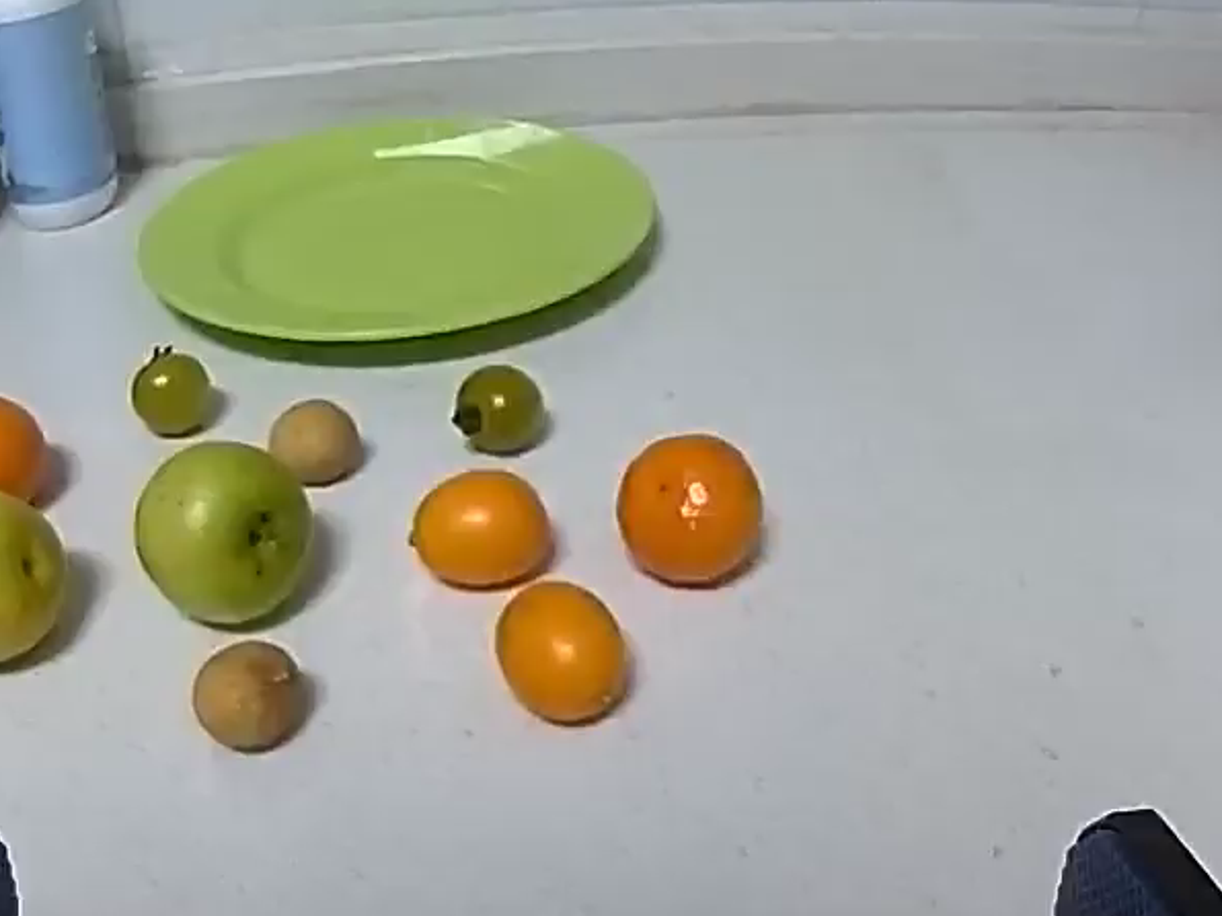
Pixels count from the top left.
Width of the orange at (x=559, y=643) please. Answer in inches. 1.2in
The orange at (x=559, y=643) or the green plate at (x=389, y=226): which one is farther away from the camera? the green plate
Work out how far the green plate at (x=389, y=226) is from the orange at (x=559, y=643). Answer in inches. 11.7in
